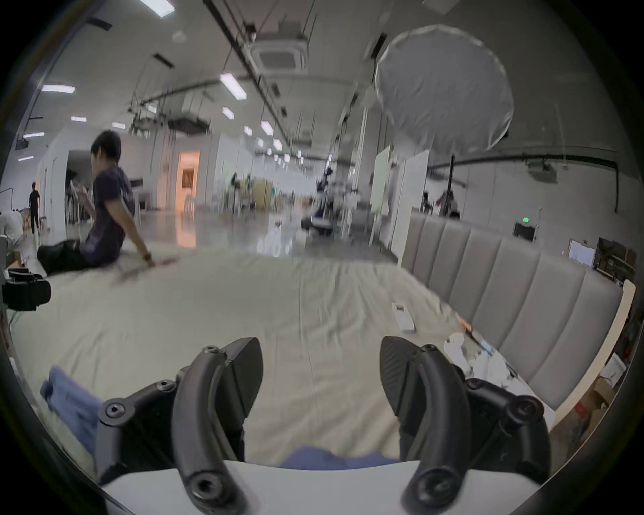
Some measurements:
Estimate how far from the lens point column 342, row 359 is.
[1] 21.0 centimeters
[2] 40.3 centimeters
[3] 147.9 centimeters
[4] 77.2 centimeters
2
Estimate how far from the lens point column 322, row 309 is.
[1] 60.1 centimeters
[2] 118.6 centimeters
1
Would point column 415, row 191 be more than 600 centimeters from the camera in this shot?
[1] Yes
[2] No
2
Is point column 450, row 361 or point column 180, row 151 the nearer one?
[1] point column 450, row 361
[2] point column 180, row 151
1
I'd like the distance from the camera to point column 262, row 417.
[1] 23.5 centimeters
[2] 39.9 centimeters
1
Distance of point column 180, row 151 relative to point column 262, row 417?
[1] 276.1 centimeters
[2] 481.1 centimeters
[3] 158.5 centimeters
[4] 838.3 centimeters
4
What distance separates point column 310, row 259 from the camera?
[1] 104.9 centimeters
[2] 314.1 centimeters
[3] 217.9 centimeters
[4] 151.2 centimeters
1
